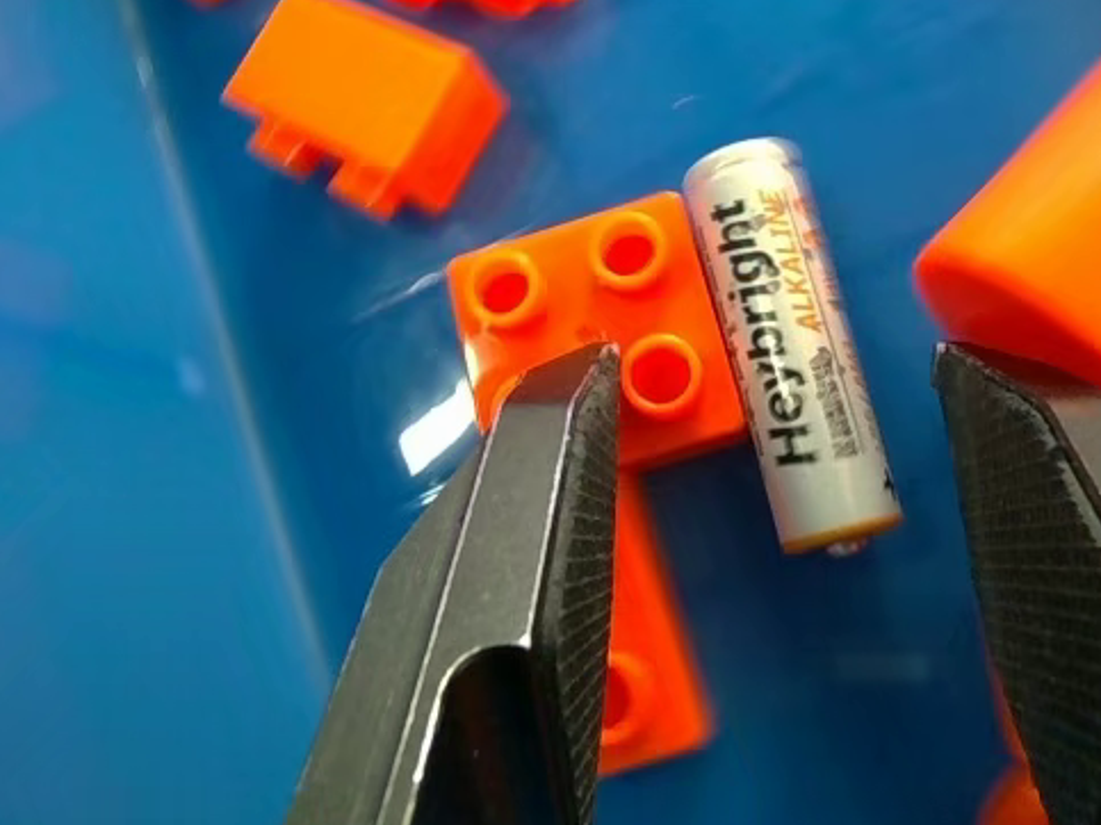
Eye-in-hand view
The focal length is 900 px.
Question: how wide the battery is in mm? Roughly is fine.
Answer: In reality, the battery is 15 millimeters wide.

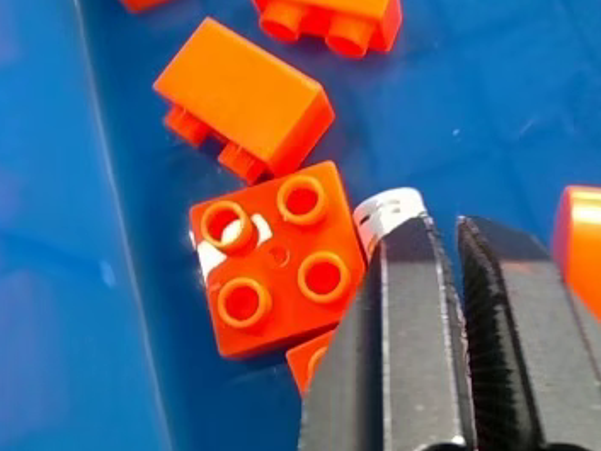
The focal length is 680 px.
Question: how wide the square four-stud brick is in mm? Roughly is fine.
Answer: In reality, the square four-stud brick is 30 millimeters wide.

